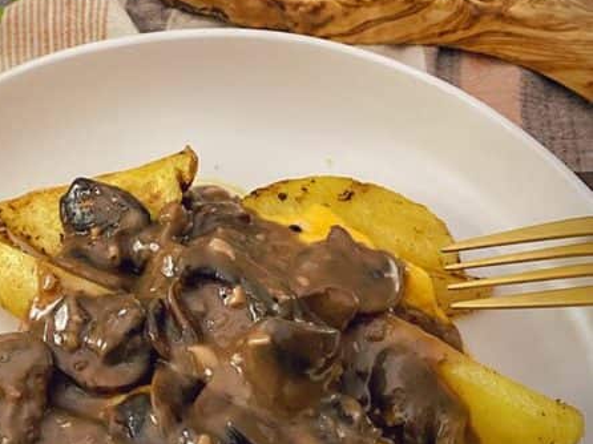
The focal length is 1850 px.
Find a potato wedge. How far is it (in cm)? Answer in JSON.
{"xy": [367, 217], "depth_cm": 56.8}
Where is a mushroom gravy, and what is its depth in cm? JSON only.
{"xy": [209, 439], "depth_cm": 49.8}
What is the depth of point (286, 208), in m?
0.57
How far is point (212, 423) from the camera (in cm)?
50.2
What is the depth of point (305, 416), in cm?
50.5
